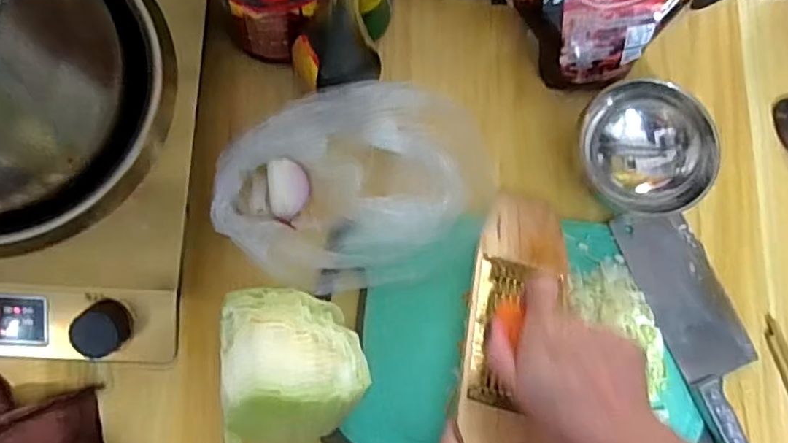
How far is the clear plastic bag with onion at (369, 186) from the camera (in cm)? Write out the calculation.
Opposite edges: (212, 186), (495, 186)
True size ≈ 26.1 cm
Apparent size = 495 − 212 = 283 px
Focal length ≈ 560 px
Distance from the camera = focal length × true size ÷ apparent size = 560 × 26.1 ÷ 283 = 51.6 cm
